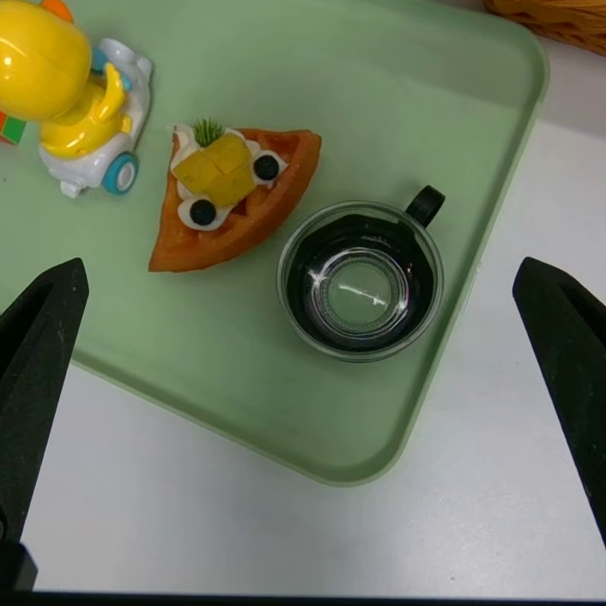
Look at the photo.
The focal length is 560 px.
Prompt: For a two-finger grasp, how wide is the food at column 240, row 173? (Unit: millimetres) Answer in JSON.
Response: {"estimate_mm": 68}

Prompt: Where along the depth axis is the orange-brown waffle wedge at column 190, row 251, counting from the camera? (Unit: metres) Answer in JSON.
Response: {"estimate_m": 0.296}

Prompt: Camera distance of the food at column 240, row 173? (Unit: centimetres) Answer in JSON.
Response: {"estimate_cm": 27.4}

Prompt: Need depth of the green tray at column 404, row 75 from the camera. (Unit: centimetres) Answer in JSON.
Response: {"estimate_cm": 32.1}

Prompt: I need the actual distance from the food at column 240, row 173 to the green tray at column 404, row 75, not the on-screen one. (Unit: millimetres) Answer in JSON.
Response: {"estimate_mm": 125}

